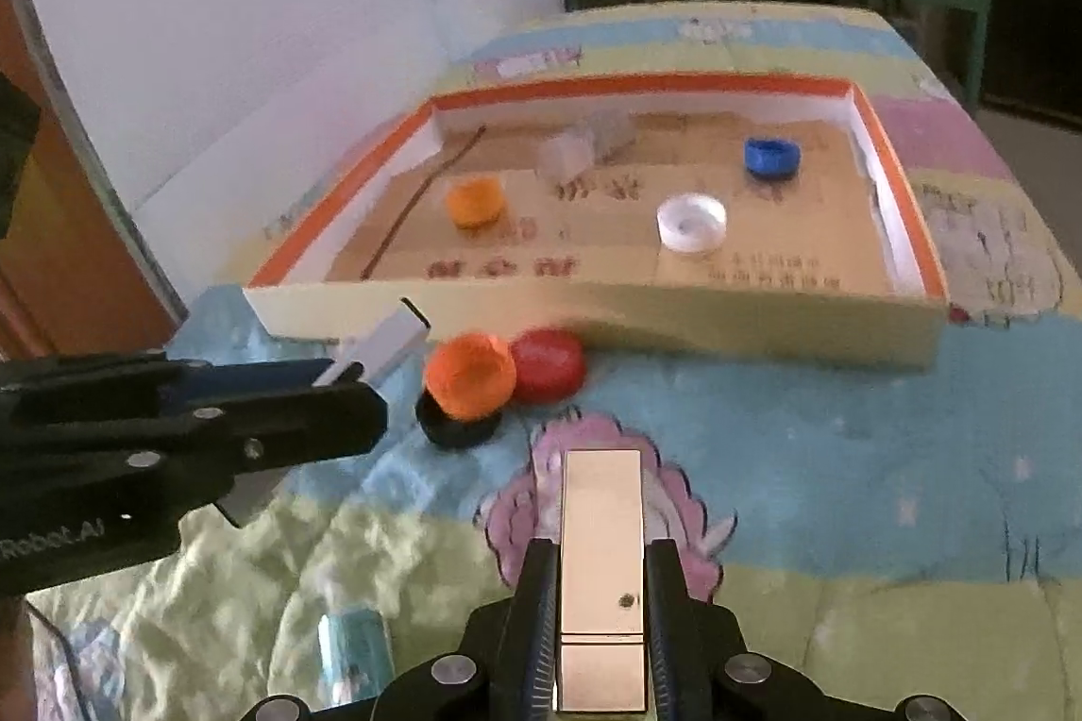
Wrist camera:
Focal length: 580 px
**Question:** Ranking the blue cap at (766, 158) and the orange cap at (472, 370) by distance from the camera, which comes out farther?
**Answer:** blue cap

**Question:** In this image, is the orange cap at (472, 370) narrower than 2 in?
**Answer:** Yes

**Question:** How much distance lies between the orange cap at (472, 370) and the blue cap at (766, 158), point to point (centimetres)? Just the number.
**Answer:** 19.1

